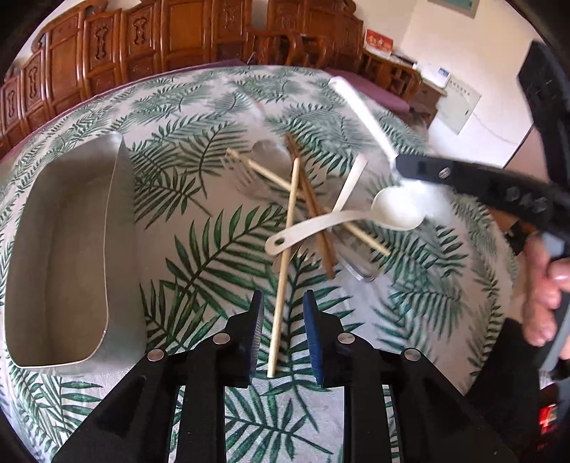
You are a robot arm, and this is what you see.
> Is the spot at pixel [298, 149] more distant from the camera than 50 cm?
No.
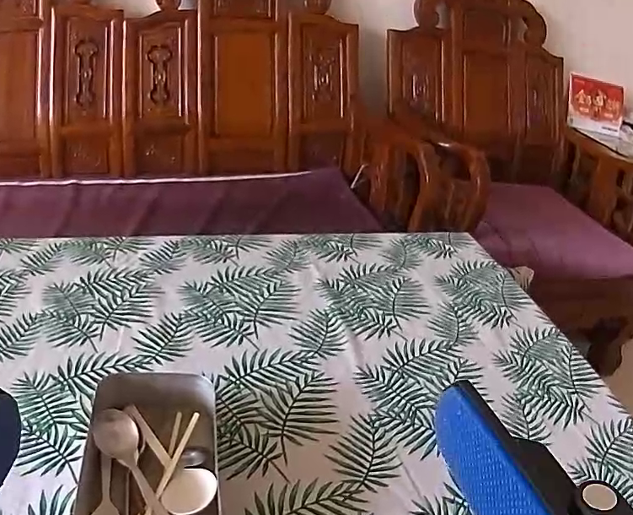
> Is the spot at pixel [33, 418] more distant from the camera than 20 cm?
Yes.
